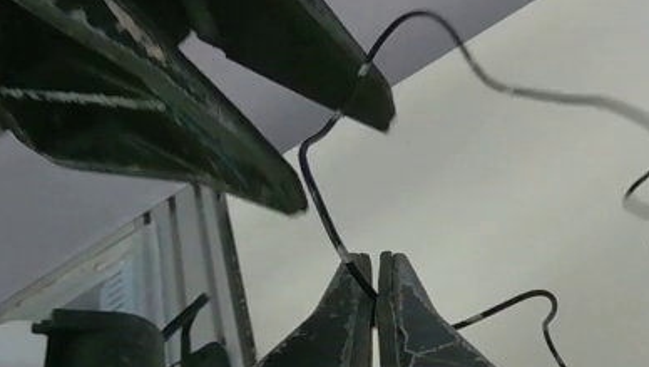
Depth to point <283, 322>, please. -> About 54.1 centimetres.
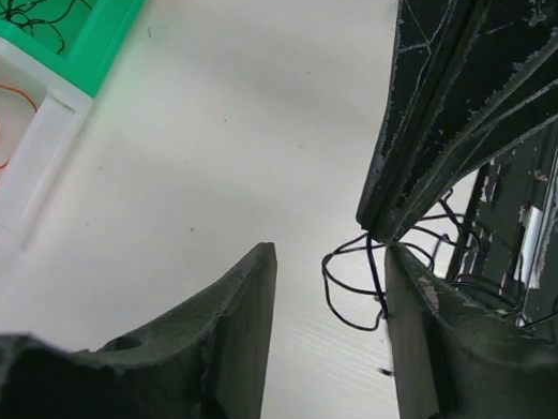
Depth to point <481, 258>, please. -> About 37.1 centimetres.
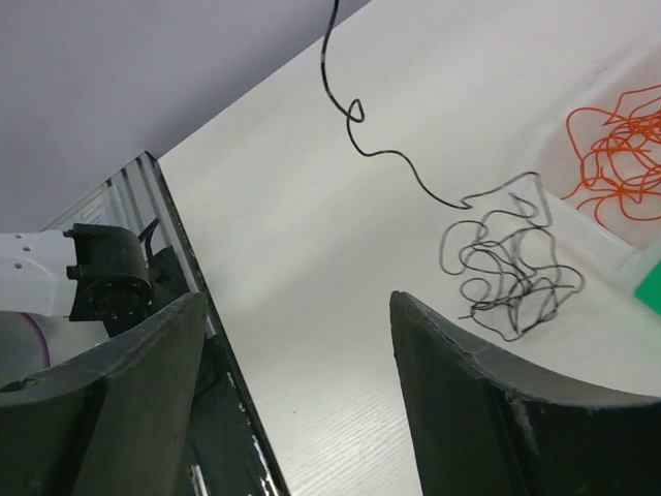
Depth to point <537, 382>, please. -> About 7.7 centimetres.
